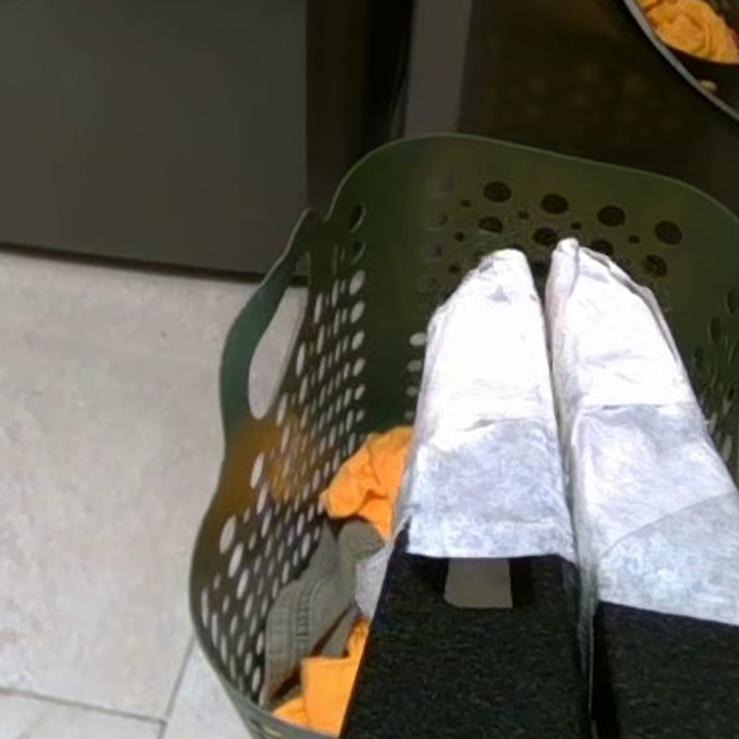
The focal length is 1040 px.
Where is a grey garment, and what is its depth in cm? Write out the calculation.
Pixel: (312, 603)
Opposite edges: (282, 693), (347, 521)
Span in pixels = √((347 - 282)² + (693 - 521)²) = 184 px
Physical span ≈ 13.3 cm
Depth = focal length × physical span / span in pixels = 1040 × 13.3 / 184 = 75.2 cm
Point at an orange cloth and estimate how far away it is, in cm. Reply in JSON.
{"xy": [690, 28], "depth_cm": 70.1}
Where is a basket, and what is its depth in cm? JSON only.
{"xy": [447, 196], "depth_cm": 75.5}
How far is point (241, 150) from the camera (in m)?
0.899
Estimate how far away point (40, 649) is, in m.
0.783
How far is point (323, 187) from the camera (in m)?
0.940
